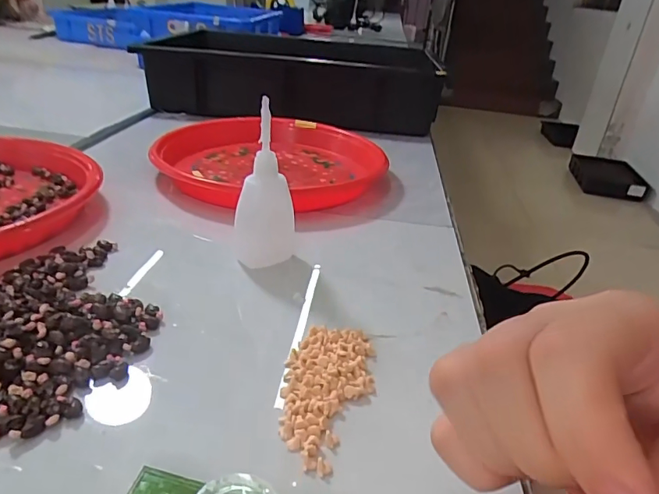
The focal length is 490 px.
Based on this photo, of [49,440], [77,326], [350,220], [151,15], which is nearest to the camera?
[49,440]

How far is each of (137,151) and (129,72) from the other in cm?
43.4

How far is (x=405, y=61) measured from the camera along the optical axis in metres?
0.931

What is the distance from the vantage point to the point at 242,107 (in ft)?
2.377

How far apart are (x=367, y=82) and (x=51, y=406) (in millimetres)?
589

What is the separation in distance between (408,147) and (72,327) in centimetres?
50.2

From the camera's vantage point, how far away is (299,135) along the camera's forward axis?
1.983ft

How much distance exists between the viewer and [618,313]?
131mm

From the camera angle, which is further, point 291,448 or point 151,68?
point 151,68

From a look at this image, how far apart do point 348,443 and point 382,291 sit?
5.22 inches

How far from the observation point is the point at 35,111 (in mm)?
1111

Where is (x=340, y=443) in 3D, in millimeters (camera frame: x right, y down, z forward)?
(5, 89, 221)

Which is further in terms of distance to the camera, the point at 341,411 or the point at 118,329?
the point at 118,329

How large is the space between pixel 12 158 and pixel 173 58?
271mm

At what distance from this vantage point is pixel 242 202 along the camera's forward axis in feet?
1.100

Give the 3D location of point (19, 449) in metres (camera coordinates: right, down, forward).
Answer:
(-0.131, 0.085, 0.206)

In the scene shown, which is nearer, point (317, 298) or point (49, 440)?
point (49, 440)

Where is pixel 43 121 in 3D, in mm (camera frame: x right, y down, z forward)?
(-662, -291, 1127)

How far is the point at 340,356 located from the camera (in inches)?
10.39

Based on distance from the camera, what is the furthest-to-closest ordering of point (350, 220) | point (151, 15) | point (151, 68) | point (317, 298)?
point (151, 15) → point (151, 68) → point (350, 220) → point (317, 298)

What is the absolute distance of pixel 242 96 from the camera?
70.8cm

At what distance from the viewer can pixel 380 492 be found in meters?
0.203

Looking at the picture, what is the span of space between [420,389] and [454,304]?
0.093 m
